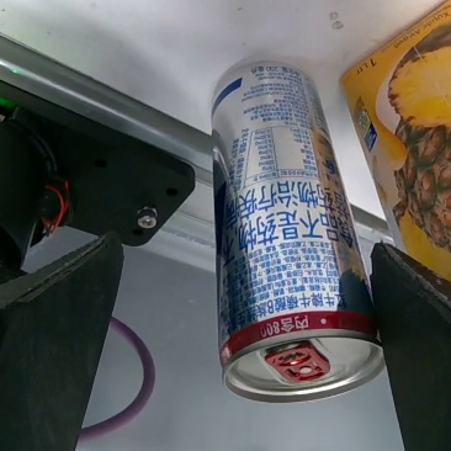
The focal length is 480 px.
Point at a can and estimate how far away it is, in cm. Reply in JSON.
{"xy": [295, 304], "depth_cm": 13.5}
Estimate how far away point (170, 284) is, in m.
0.34
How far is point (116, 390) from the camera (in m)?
0.47
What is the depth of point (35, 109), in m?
0.22
